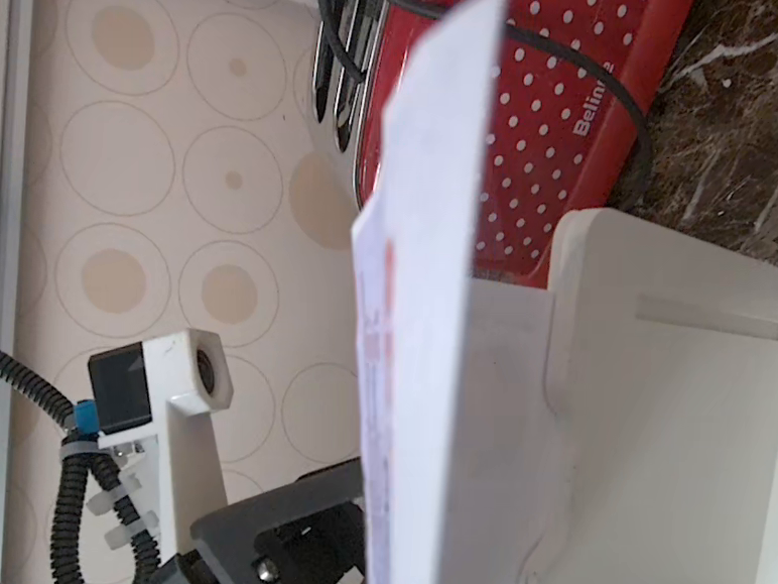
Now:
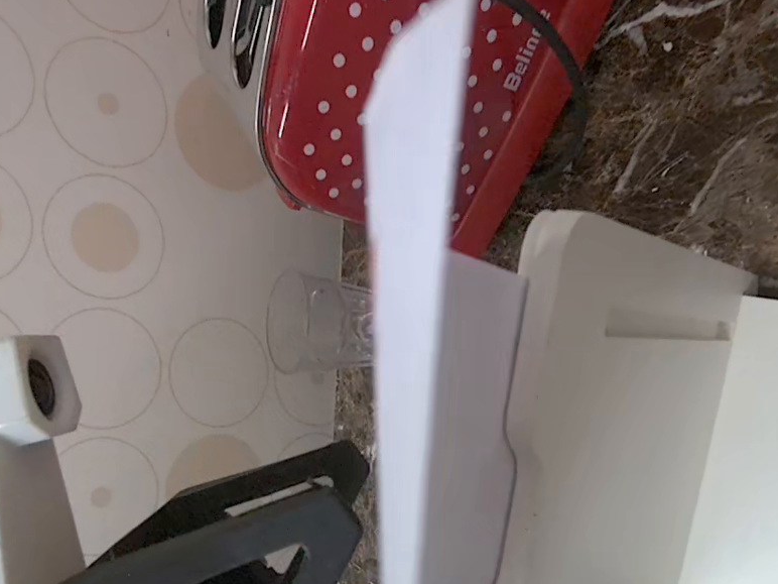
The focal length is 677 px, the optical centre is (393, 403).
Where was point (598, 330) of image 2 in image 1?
[630, 313]
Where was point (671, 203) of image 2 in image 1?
[737, 223]
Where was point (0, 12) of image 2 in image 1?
[149, 112]
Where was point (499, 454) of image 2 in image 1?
[540, 413]
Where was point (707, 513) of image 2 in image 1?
out of view
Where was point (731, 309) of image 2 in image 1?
out of view
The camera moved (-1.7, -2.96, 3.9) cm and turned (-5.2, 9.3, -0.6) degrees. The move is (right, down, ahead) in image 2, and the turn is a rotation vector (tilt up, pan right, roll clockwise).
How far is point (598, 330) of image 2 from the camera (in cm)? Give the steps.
Match in image 1: (630, 313)
Lens distortion: small
Corrected for the turn = (630, 313) rotated by (5.2, -9.3, 0.6) degrees = (516, 256)
Disparity in x = 516 - 598 = -82 px
Pixels from centre = 516 - 393 = 123 px
Depth = (focal length * move right - pixels from centre * move ahead) / disparity = (677 * (-1.7) - 123 * 3.9) / (-82) = (-1150.9 - 479.7) / (-82) = -1630.6 / (-82) = 19.9 cm
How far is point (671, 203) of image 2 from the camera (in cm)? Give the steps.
Match in image 1: (737, 223)
Lens distortion: small, but non-square pixels can throw off triangulation
Estimated depth ≈ 37.6 cm
